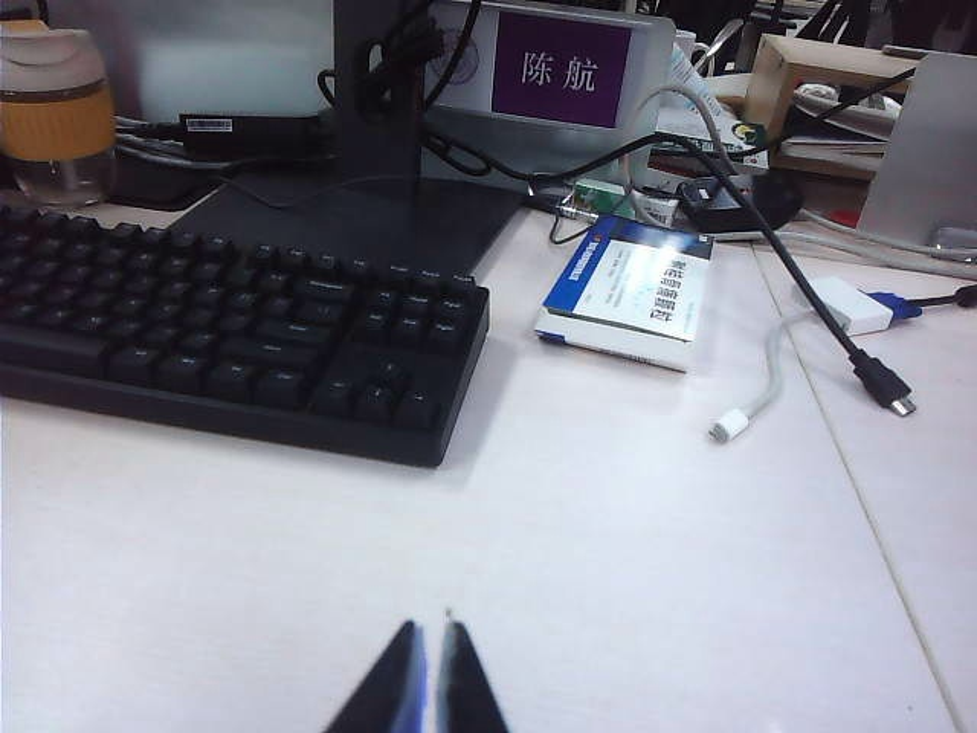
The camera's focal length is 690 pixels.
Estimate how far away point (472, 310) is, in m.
0.394
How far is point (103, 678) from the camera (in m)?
0.231
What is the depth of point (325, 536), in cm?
29.0
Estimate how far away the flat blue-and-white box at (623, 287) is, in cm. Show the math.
Physical span ≈ 9.7 cm
Edges: (561, 273), (704, 306)
Apparent span = sqrt((704 - 561)^2 + (306 - 273)^2) = 147 px
Distance = focal length * physical span / apparent span = 690 * 9.7 / 147 = 45.5 cm
